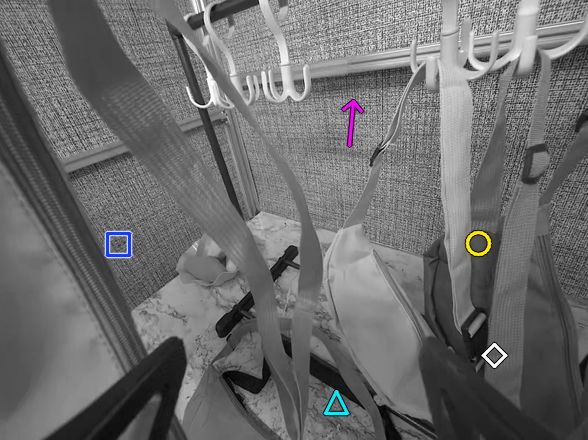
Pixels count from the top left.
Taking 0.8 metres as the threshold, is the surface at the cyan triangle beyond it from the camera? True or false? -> false
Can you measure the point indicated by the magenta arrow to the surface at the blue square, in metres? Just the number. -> 0.744
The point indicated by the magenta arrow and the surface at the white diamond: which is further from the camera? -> point indicated by the magenta arrow
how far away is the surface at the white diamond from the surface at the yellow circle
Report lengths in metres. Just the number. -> 0.112
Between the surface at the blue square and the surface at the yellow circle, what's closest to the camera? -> surface at the yellow circle
